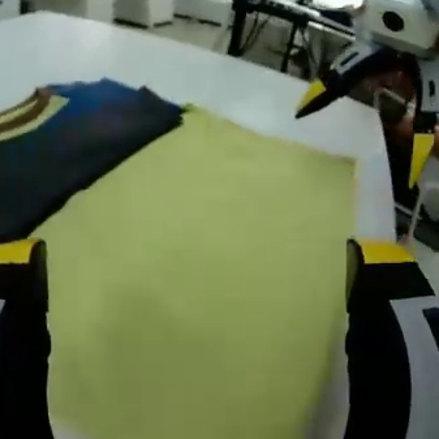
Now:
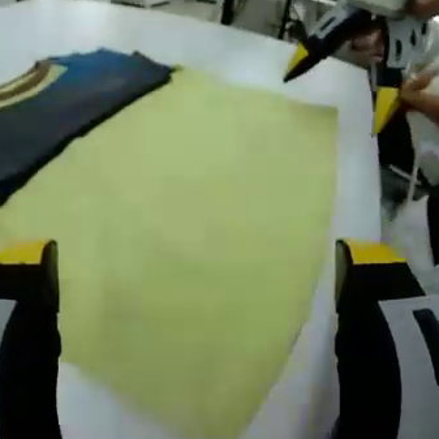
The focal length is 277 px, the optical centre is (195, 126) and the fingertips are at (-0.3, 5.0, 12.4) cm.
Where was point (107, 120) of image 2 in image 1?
[111, 170]
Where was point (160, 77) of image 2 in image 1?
[170, 119]
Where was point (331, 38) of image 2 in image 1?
[351, 75]
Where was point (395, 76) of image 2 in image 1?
[429, 120]
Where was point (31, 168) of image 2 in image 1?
[28, 225]
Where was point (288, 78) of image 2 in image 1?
[299, 116]
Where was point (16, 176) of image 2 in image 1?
[10, 234]
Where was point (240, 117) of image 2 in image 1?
[257, 171]
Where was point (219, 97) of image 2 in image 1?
[233, 143]
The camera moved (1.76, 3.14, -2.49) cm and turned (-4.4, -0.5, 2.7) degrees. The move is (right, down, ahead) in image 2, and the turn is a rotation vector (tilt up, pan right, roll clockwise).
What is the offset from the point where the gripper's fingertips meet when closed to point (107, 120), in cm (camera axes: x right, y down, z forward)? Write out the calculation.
Same point in image 1: (111, 170)
Lens distortion: small
Without the rotation = (111, 170) rotated by (4.4, 0.5, -2.7) degrees = (116, 152)
Parallax in y = 152 - 120 = 32 px
Pixels from centre = 152 - 126 = 26 px
Depth = (focal length * move down - pixels from centre * move ahead) / parallax = (277 * 3.14 - 26 * (-2.49)) / 32 = (869.78 - (-64.74)) / 32 = 934.52 / 32 = 29.2 cm
Right of the camera ≈ -9.6 cm
Down from the camera ≈ -0.7 cm
Offset = (right, down, depth) - fingertips = (-9.6, -0.7, 29.2) - (-0.3, 5.0, 12.4) = (-9.3, -5.7, 16.8) cm
Between the fingers? no
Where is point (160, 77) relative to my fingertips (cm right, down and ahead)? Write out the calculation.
Same point in image 1: (170, 119)
Lens distortion: small
Without the rotation = (170, 119) rotated by (4.4, 0.5, -2.7) degrees = (172, 99)
Parallax in y = 99 - 77 = 22 px
Pixels from centre = 99 - 126 = -27 px
Depth = (focal length * move down - pixels from centre * move ahead) / parallax = (277 * 3.14 - (-27) * (-2.49)) / 22 = (869.78 - 67.23) / 22 = 802.55 / 22 = 36.5 cm
Right of the camera = (x - centre x) * depth / focal length = (160 - 195) * 36.5 / 277 = -4.6 cm
Down from the camera = (y - centre y) * depth / focal length = (77 - 126) * 36.5 / 277 = -6.5 cm
Offset = (right, down, depth) - fingertips = (-4.6, -6.5, 36.5) - (-0.3, 5.0, 12.4) = (-4.3, -11.5, 24.1) cm
Between the fingers? no
